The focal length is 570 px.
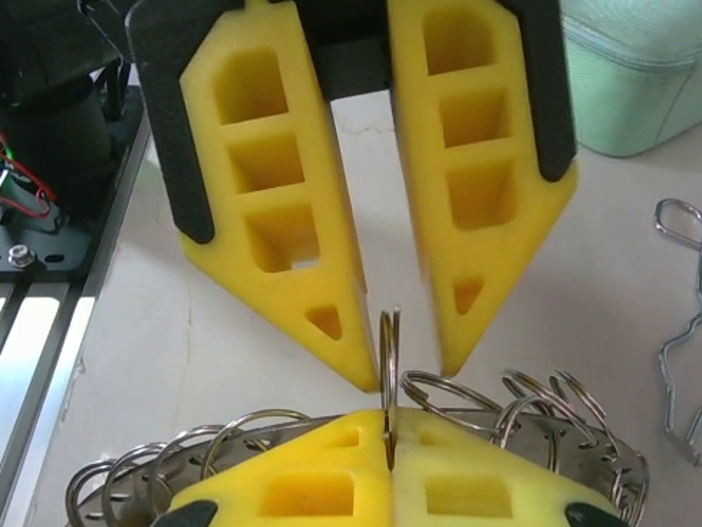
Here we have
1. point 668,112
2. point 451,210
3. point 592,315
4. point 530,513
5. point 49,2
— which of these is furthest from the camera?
point 668,112

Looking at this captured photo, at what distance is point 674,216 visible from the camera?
1.329ft

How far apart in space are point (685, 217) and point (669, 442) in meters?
0.192

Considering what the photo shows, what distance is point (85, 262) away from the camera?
342mm

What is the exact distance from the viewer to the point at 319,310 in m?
0.091

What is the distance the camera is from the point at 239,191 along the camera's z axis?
91mm

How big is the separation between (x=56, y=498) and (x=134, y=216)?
0.179 meters

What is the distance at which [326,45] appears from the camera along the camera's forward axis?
0.119 meters

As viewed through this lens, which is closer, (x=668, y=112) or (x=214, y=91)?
(x=214, y=91)

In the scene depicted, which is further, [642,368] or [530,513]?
[642,368]

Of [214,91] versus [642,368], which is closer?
[214,91]

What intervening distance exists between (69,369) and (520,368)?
0.241 m

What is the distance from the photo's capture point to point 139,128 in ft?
1.448

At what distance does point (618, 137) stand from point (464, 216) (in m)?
0.399

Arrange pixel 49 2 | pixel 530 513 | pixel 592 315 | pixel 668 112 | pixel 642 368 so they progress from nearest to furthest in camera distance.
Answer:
pixel 530 513, pixel 49 2, pixel 642 368, pixel 592 315, pixel 668 112

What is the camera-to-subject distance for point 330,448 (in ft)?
0.257

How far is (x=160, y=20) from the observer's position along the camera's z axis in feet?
0.290

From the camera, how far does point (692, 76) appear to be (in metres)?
0.410

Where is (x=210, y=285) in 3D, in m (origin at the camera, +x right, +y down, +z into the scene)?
(-0.084, 0.013, 0.343)

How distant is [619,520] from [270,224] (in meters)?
0.063

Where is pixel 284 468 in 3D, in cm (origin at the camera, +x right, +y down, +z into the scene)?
(-0.8, 2.6, 7.4)

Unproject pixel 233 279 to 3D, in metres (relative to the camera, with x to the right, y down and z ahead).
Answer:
(-0.018, 0.002, 0.090)

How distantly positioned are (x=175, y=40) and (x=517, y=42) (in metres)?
0.054
